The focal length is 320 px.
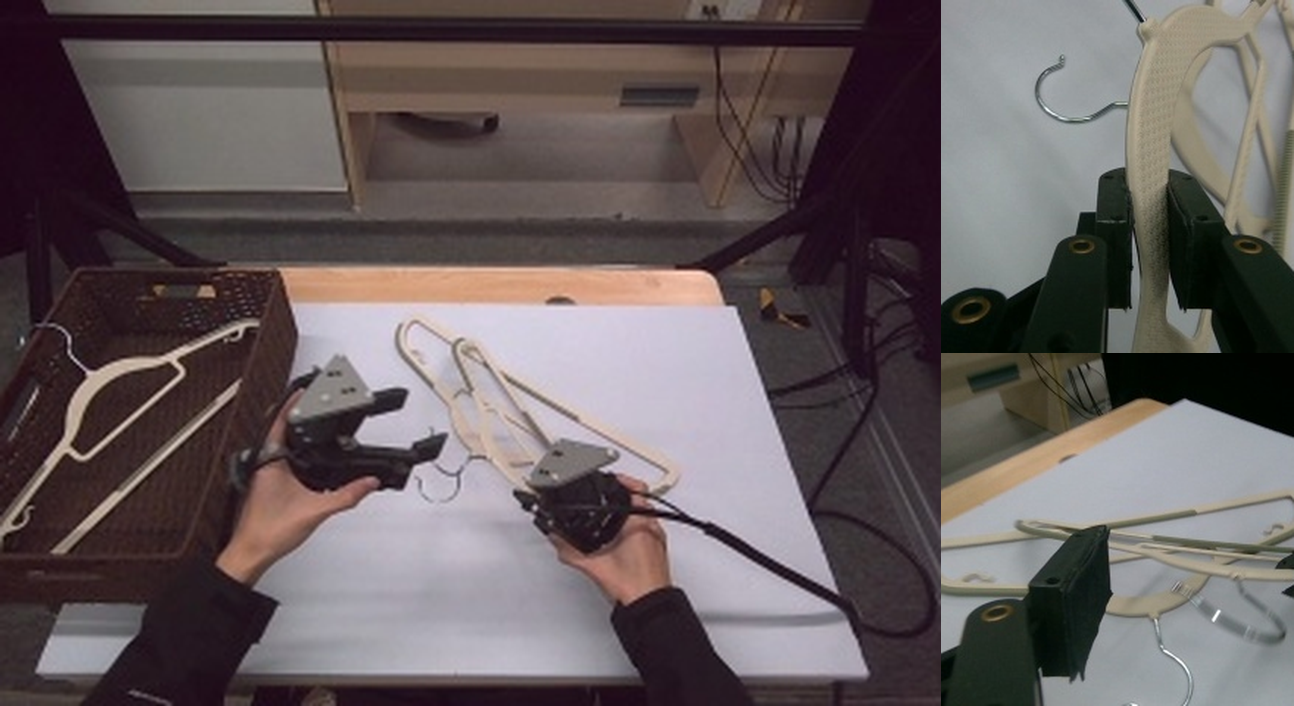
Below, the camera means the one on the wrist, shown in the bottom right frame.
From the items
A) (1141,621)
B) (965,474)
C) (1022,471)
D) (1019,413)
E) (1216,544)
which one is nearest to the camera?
(1141,621)

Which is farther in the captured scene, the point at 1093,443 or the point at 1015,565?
the point at 1093,443

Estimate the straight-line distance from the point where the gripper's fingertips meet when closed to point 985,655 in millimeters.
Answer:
73

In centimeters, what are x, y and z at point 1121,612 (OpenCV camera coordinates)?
(0.4, 7.1, 27.5)

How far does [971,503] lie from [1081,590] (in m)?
0.399

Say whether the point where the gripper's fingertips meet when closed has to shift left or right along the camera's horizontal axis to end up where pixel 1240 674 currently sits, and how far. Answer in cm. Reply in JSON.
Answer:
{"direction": "right", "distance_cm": 6.4}

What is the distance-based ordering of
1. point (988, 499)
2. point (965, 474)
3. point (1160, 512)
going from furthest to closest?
point (965, 474) > point (988, 499) > point (1160, 512)

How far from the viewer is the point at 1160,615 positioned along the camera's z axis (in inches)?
10.70

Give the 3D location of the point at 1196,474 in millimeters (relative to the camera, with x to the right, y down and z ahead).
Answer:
(104, -73, 410)

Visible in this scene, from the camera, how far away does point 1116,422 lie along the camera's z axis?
56.5 centimetres

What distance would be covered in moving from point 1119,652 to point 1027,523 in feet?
0.606

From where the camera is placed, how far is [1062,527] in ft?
1.173

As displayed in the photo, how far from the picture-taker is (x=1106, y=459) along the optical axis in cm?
44.8

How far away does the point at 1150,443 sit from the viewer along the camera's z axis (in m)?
0.473

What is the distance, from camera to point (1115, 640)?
260 millimetres

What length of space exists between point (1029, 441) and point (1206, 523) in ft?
5.010

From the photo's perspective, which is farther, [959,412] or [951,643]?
[959,412]

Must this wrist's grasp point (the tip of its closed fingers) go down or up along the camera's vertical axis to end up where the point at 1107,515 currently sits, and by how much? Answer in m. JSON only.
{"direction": "up", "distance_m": 0.023}

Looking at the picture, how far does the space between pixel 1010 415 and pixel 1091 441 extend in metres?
1.601

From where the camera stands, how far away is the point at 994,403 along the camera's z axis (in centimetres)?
206.6

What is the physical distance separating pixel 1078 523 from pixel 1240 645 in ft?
0.687

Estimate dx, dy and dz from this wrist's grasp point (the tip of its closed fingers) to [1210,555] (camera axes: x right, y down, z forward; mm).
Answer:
(65, 18, 200)

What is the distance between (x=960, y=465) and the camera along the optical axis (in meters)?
1.596

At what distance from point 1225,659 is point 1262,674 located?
0.029 m

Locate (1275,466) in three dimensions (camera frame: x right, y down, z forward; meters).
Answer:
(0.216, -0.086, 0.408)

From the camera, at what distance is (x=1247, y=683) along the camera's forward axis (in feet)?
0.732
